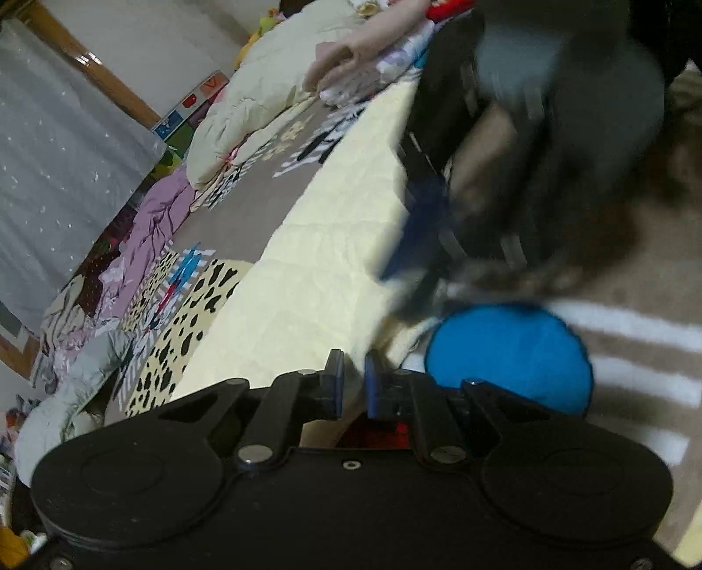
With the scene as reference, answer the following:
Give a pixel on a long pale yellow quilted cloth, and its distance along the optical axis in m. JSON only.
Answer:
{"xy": [329, 228], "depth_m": 0.234}

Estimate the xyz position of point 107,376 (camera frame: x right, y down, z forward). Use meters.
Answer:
(-0.542, 0.209, 0.552)

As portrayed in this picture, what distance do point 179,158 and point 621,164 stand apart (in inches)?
68.37

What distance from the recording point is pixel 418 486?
0.171ft

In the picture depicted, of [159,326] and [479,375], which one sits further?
[159,326]

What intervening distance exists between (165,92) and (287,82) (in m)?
1.073

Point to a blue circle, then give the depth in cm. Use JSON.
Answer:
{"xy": [509, 355], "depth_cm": 12.5}

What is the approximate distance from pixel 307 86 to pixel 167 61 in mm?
1397

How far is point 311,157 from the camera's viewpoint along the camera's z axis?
1.516 feet

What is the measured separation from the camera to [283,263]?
241 millimetres

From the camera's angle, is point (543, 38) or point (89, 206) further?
point (89, 206)

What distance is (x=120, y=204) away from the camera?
1.222 meters

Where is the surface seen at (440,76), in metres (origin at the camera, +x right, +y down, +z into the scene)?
(0.045, -0.105, 0.139)

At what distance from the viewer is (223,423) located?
7.2 centimetres

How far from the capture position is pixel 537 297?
13.2 centimetres

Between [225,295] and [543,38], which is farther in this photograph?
[225,295]

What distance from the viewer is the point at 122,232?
1283mm

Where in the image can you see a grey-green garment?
[66,408]

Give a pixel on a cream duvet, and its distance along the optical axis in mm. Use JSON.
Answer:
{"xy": [246, 101], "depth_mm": 810}

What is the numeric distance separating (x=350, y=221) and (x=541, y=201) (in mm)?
146

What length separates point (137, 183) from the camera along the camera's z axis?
123.7 centimetres
